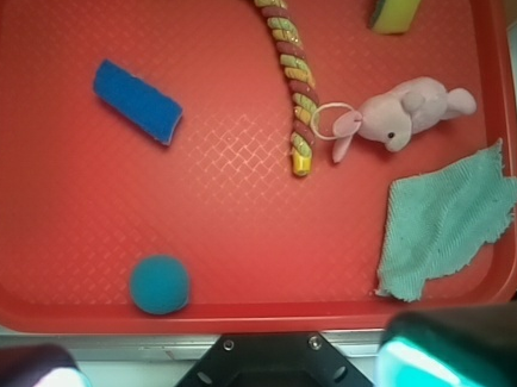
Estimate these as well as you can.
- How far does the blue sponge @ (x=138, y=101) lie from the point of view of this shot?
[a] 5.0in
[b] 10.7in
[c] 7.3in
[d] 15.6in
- [b]
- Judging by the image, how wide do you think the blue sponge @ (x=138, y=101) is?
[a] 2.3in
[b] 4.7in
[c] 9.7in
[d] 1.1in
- [d]
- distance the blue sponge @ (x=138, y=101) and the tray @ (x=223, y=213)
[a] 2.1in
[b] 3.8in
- [b]
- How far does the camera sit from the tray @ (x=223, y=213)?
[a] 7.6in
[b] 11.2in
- [b]
